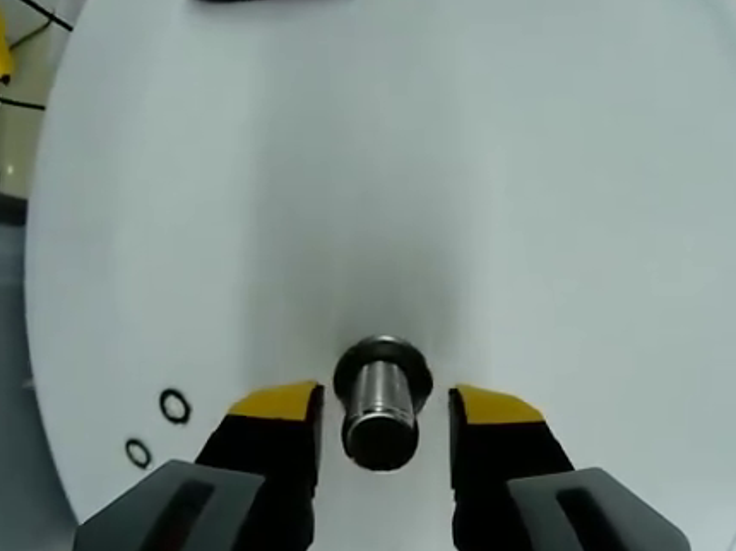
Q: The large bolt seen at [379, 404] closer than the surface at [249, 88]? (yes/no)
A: yes
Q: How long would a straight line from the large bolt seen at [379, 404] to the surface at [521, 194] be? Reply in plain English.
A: Going straight from the large bolt seen at [379, 404] to the surface at [521, 194] covers 11.0cm.
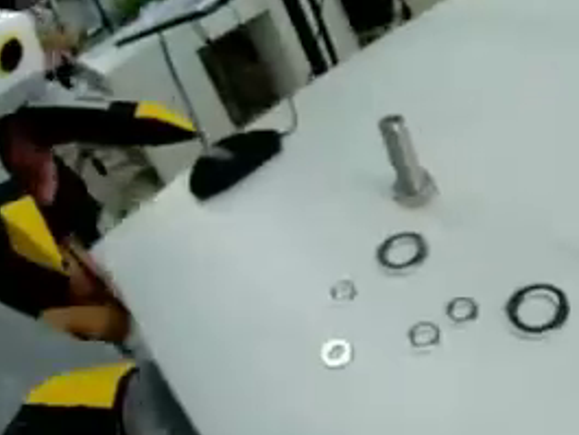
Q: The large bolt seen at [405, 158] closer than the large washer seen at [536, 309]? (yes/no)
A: no
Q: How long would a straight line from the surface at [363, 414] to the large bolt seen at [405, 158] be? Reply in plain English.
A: Going straight from the surface at [363, 414] to the large bolt seen at [405, 158] covers 18.0cm.
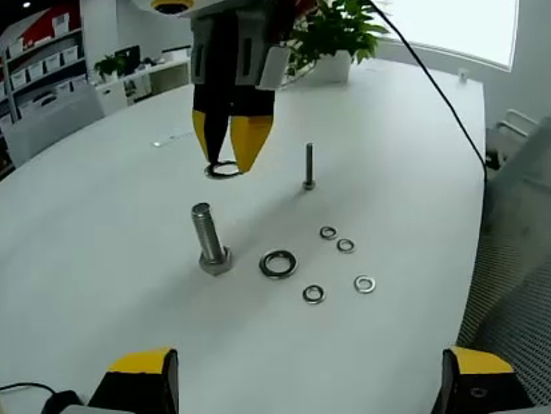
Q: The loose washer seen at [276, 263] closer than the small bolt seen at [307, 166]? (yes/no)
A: yes
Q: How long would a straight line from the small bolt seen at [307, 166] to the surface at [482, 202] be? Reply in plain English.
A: Going straight from the small bolt seen at [307, 166] to the surface at [482, 202] covers 26.3cm.
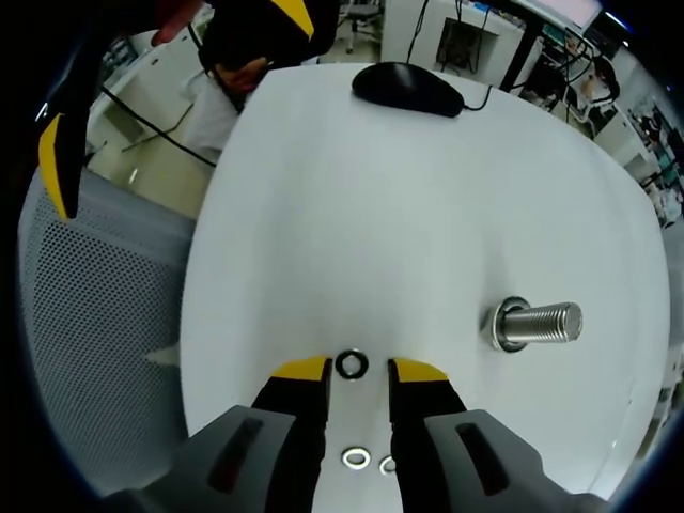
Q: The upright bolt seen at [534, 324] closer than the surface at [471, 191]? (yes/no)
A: yes
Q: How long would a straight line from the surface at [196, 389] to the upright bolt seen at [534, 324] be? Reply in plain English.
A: Going straight from the surface at [196, 389] to the upright bolt seen at [534, 324] covers 21.8cm.
